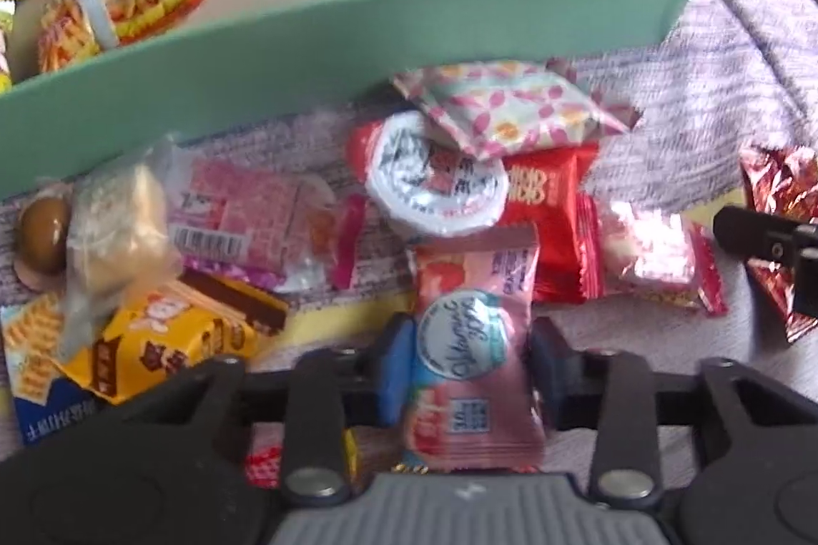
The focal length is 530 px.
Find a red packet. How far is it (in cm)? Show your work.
Position in the image: (545, 184)
Endpoints: (545, 151), (552, 303)
Apparent size = √((552 − 545)² + (303 − 151)²) = 152 px
True size ≈ 5.5 cm
Distance = focal length × true size / apparent size = 530 × 5.5 / 152 = 19.2 cm
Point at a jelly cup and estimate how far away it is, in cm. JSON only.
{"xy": [435, 184], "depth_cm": 17.1}
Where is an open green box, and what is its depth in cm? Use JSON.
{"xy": [320, 41], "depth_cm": 17.7}
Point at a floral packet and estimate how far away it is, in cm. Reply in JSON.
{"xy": [513, 106], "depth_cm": 19.6}
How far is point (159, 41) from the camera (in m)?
0.144
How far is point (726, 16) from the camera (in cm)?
28.9
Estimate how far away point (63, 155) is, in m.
0.162
